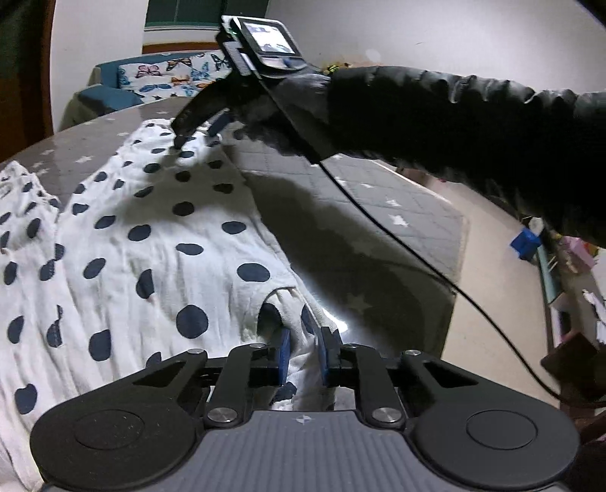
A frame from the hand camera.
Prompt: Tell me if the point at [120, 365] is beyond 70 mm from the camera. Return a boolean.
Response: True

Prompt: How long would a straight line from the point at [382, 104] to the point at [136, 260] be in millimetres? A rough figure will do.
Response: approx 225 mm

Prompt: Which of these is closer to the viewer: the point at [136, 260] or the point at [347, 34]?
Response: The point at [136, 260].

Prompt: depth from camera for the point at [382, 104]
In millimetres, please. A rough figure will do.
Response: 196 mm from the camera.

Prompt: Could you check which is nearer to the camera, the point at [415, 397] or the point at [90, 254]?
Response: The closer one is the point at [415, 397].

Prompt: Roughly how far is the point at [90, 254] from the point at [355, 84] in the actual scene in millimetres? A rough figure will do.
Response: I get 255 mm.

